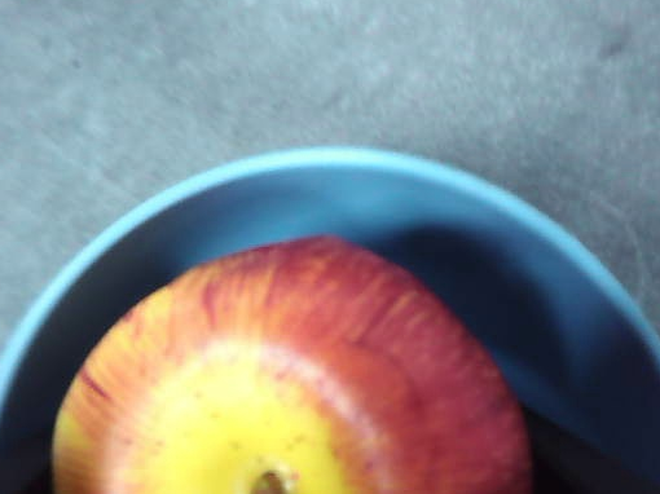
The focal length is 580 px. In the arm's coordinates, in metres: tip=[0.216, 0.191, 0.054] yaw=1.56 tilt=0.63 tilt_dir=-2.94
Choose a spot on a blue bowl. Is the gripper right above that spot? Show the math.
Blue bowl: at (201, 199)
Spot straight below the gripper: (304, 400)
Offset right in the image ≈ -0.017 m
Offset up in the image ≈ 0.038 m
Image right, in the arm's axes = (cos(yaw), sin(yaw)) = (cos(1.56), sin(1.56)) = (0.011, 1.000)
Image up, in the arm's axes = (-sin(yaw), cos(yaw)) = (-1.000, 0.011)
Move = offset right * image right + offset up * image up = -0.017 * (0.011, 1.000) + 0.038 * (-1.000, 0.011) = (-0.038, -0.017) m
Target = tip + move = (0.216, 0.191) + (-0.038, -0.017) = (0.178, 0.174) m
Length of the move = sqrt((-0.038)^2 + (-0.017)^2) = 0.042 m
Lined up (within 0.02 m)? 0.042 >= 0.02, so no
